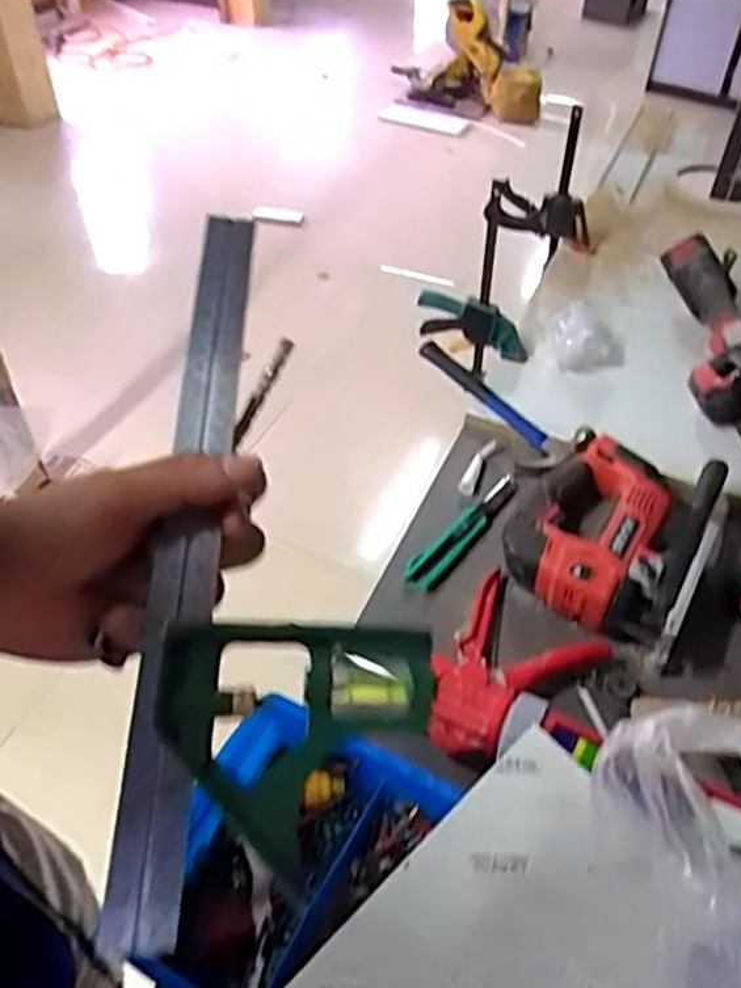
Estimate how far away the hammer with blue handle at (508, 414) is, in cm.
101.4
